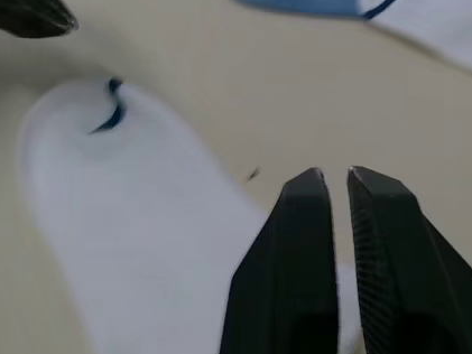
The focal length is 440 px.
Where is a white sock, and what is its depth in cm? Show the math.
Position in the image: (149, 227)
Edges: (64, 272), (248, 197)
Apparent span = √((248 - 64)² + (272 - 197)²) = 199 px
Actual span ≈ 8.0 cm
Distance from the camera = focal length · actual span / apparent span = 440 · 8.0 / 199 = 17.7 cm
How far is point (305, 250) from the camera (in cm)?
6.7
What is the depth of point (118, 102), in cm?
24.1
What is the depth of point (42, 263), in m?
0.180
